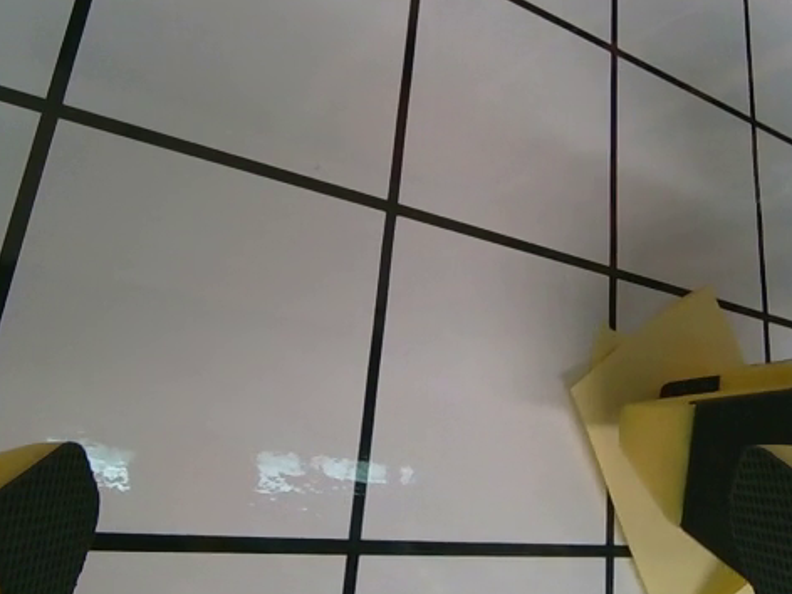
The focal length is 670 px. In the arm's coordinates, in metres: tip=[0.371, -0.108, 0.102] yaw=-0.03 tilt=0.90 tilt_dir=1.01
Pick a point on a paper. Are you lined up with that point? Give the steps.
Paper: pixel (651, 383)
Where the gripper would land if lowered straight down: (219, 451)
Error right in the image ≈ 0.165 m
Error up in the image ≈ 0.022 m
Image right, in the arm's axes = (cos(yaw), sin(yaw)) = (cos(-0.03), sin(-0.03)) = (1.000, -0.030)
Image up, in the arm's axes = (-sin(yaw), cos(yaw)) = (0.030, 1.000)
Move = error right * image right + error up * image up = 0.165 * (1.000, -0.030) + 0.022 * (0.030, 1.000) = (0.166, 0.017) m
Goal = tip + move = (0.371, -0.108) + (0.166, 0.017) = (0.537, -0.091) m
Length of the move = sqrt(0.166^2 + 0.017^2) = 0.167 m
Lined up (within 0.02 m)? 0.167 >= 0.02, so no
